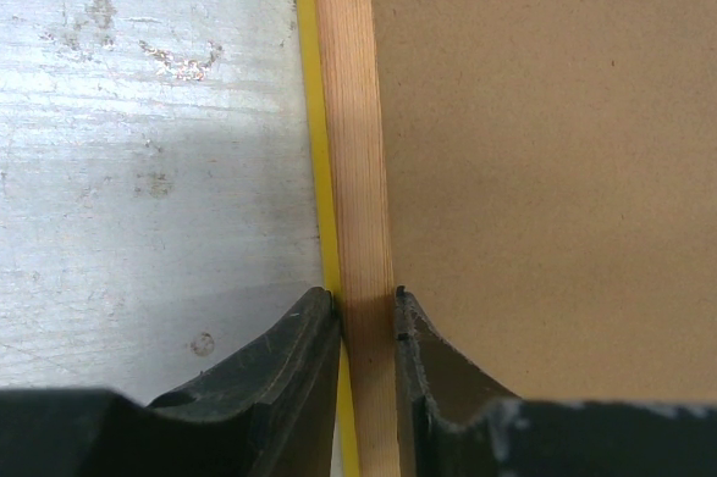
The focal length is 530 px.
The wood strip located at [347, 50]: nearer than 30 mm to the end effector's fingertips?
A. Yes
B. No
B
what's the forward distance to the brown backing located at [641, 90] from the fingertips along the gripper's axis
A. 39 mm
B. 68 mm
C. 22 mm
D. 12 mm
B
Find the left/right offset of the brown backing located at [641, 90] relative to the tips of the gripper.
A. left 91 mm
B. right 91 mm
B
